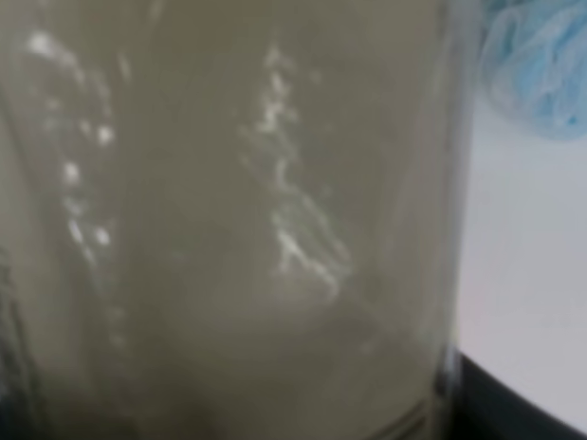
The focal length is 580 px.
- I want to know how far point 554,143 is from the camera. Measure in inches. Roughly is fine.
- 15 in.
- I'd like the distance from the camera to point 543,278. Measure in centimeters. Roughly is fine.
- Maybe 38 cm.
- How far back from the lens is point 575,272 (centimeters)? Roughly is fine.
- Roughly 38 cm from the viewpoint.
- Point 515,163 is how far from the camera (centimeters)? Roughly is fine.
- About 38 cm.
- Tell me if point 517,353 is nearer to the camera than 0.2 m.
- no
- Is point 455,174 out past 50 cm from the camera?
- no
